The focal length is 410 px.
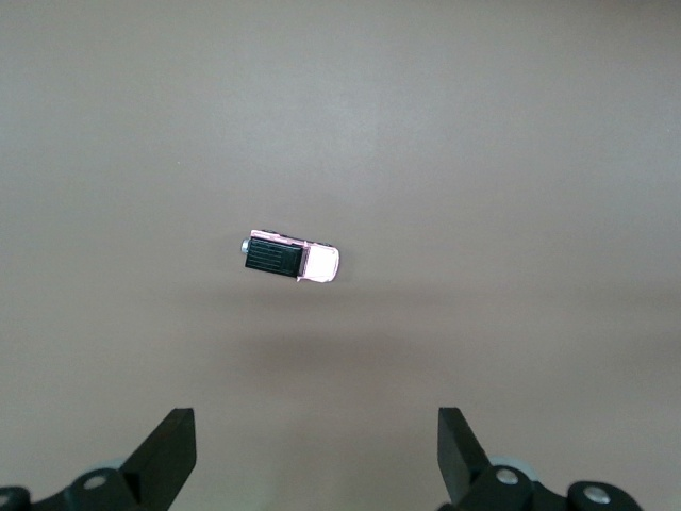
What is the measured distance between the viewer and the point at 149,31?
533 millimetres

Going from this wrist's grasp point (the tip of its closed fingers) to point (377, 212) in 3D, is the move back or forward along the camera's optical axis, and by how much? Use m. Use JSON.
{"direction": "forward", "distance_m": 0.419}

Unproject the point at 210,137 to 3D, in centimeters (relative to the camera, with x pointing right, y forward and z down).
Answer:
(-18.1, 55.8, -16.6)

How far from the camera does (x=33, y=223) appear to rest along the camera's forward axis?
0.57 meters

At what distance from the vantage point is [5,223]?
0.57 metres

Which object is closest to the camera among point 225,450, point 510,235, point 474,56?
point 474,56

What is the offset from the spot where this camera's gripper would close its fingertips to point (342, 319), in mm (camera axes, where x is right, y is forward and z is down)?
(8, 443, 26)

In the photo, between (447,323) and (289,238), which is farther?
(447,323)

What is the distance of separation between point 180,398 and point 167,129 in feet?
1.28

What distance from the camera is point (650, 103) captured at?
0.57 metres

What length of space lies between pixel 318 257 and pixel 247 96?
0.24 metres

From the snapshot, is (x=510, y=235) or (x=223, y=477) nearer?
(x=510, y=235)

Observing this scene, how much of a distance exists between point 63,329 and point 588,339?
78.4 cm

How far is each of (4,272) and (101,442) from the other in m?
0.29

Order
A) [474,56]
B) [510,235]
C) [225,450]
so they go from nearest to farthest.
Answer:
[474,56] → [510,235] → [225,450]

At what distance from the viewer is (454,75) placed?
0.55 metres

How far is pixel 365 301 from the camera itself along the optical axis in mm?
604

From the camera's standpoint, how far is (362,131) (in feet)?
1.85

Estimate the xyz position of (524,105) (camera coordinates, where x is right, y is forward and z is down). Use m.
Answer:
(0.248, 0.564, -0.212)

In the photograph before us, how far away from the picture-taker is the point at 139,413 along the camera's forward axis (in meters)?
0.62

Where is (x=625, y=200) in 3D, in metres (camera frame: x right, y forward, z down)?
(0.407, 0.591, -0.086)

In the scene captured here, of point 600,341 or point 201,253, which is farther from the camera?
point 600,341

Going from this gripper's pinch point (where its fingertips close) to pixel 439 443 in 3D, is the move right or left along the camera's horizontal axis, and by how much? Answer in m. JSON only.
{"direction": "right", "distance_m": 0.050}

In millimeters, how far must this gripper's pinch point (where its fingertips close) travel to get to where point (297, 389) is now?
481

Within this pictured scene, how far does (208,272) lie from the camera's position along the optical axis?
23.20 inches

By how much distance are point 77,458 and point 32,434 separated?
2.92 inches

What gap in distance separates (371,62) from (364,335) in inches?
15.04
